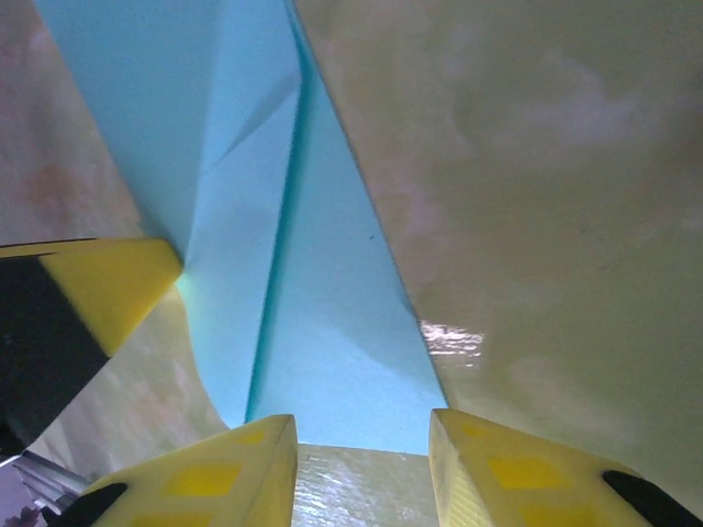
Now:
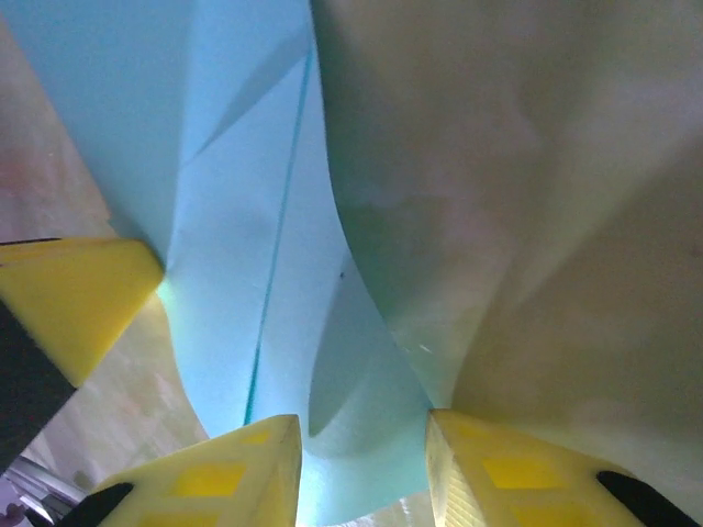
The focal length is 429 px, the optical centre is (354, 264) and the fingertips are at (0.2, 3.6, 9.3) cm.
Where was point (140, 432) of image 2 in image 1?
[157, 421]
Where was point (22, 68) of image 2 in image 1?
[73, 93]
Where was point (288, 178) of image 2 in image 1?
[287, 182]
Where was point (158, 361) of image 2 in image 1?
[176, 350]
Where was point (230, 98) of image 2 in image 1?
[241, 121]
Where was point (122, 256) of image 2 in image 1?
[148, 251]
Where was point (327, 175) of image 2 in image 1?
[317, 179]
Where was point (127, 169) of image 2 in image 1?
[156, 178]
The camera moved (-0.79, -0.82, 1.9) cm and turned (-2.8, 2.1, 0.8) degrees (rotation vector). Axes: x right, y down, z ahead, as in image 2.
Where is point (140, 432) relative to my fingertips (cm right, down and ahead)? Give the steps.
Match in image 1: (157, 421)
Lens distortion: small
With the camera's turn undone = (157, 421) rotated by (2.8, -2.1, -0.8) degrees = (143, 403)
Parallax in y = 403 - 432 = -29 px
Pixels from centre = 403 - 264 = 139 px
Depth = (focal length * move down - pixels from centre * move ahead) / parallax = (429 * (-0.82) - 139 * 1.9) / (-29) = (-351.78 - 264.1) / (-29) = -615.88 / (-29) = 21.2 cm
Right of the camera: about -10.7 cm
Down from the camera: about 8.4 cm
Offset = (right, down, depth) - fingertips = (-10.7, 8.4, 21.2) - (0.2, 3.6, 9.3) = (-10.9, 4.8, 11.9) cm
Between the fingers? no
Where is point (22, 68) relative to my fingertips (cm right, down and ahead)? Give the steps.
Match in image 1: (73, 93)
Lens distortion: small
With the camera's turn undone = (73, 93) rotated by (2.8, -2.1, -0.8) degrees = (41, 68)
Parallax in x = 41 - 22 = 19 px
Pixels from centre = 41 - 354 = -313 px
Depth = (focal length * move right - pixels from centre * move ahead) / parallax = (429 * (-0.79) - (-313) * 1.9) / 19 = (-338.91 - (-594.7)) / 19 = 255.79 / 19 = 13.5 cm
Right of the camera: about -10.6 cm
Down from the camera: about -6.2 cm
Offset = (right, down, depth) - fingertips = (-10.6, -6.2, 13.5) - (0.2, 3.6, 9.3) = (-10.8, -9.8, 4.2) cm
Between the fingers? no
